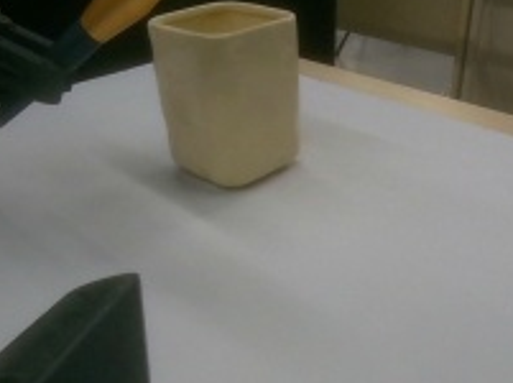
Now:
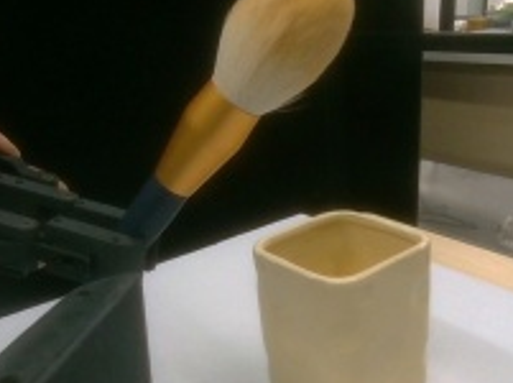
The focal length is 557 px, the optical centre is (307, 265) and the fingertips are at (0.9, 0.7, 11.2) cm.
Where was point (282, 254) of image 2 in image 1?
[172, 25]
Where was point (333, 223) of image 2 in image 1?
[219, 11]
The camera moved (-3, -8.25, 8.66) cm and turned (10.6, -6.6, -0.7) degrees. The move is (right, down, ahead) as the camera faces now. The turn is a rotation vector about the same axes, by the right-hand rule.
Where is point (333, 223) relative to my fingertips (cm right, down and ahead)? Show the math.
Same point in image 1: (219, 11)
Lens distortion: small
With the camera's turn undone = (219, 11) rotated by (-10.6, 6.6, 0.7) degrees = (290, 128)
Disparity in y = 128 - 223 = -95 px
Pixels from centre = 128 - 265 = -137 px
Depth = (focal length * move down - pixels from centre * move ahead) / disparity = (557 * (-8.25) - (-137) * 8.66) / (-95) = (-4595.25 - (-1186.42)) / (-95) = -3408.83 / (-95) = 35.9 cm
Right of the camera = (x - centre x) * depth / focal length = (333 - 307) * 35.9 / 557 = 1.7 cm
Down from the camera = (y - centre y) * depth / focal length = (223 - 265) * 35.9 / 557 = -2.7 cm
From the fingertips = (right, down, depth) - fingertips = (1.7, -2.7, 35.9) - (0.9, 0.7, 11.2) = (0.8, -3.4, 24.7) cm
Between the fingers? no
